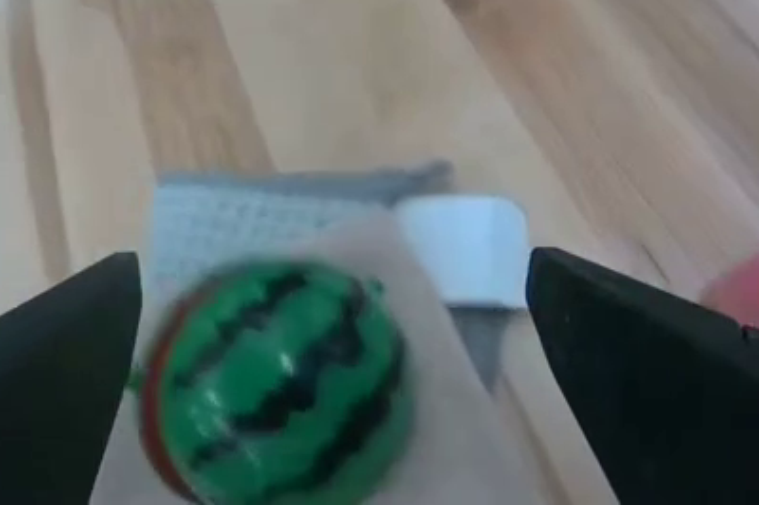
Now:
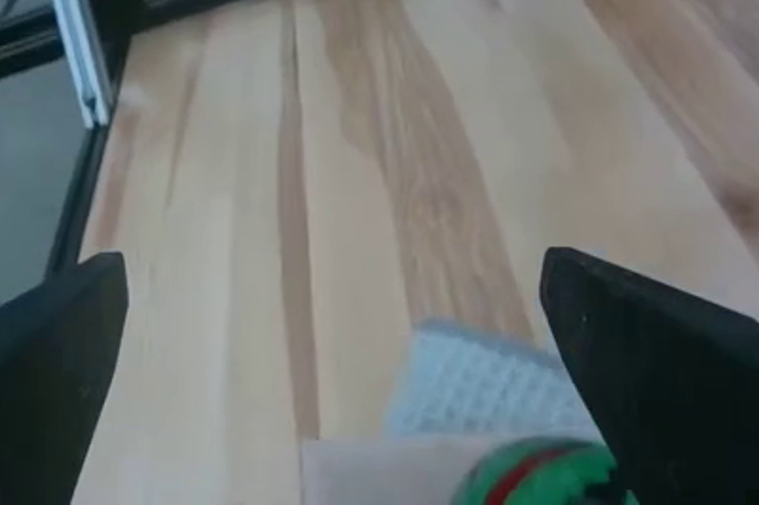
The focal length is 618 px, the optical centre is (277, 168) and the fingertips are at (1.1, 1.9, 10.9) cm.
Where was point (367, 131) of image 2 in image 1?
out of view
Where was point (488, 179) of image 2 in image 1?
[224, 20]
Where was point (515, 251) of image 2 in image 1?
[251, 86]
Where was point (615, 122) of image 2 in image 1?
out of view
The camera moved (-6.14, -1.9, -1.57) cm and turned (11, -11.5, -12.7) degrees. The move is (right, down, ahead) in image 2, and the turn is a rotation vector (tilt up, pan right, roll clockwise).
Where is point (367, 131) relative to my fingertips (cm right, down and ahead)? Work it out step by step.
In image 1: out of view, so can't triangulate
Depth ≈ 35.1 cm
Right of the camera = (x - centre x) * depth / focal length = (367 - 277) * 35.1 / 618 = 5.1 cm
Down from the camera = (y - centre y) * depth / focal length = (131 - 168) * 35.1 / 618 = -2.1 cm
Offset = (right, down, depth) - fingertips = (5.1, -2.1, 35.1) - (1.1, 1.9, 10.9) = (4.0, -4.0, 24.2) cm
Between the fingers? no
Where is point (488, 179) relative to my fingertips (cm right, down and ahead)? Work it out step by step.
In image 1: (224, 20)
Lens distortion: small
With the camera's turn undone = (224, 20) rotated by (-11, 11.5, 12.7) degrees = (368, 146)
Parallax in x = 368 - 488 = -120 px
Pixels from centre = 368 - 277 = 91 px
Depth = (focal length * move right - pixels from centre * move ahead) / parallax = (618 * (-6.14) - 91 * (-1.57)) / (-120) = (-3794.52 - (-142.87)) / (-120) = -3651.65 / (-120) = 30.4 cm
Right of the camera = (x - centre x) * depth / focal length = (488 - 277) * 30.4 / 618 = 10.4 cm
Down from the camera = (y - centre y) * depth / focal length = (179 - 168) * 30.4 / 618 = 0.5 cm
Offset = (right, down, depth) - fingertips = (10.4, 0.5, 30.4) - (1.1, 1.9, 10.9) = (9.3, -1.4, 19.5) cm
Between the fingers? no
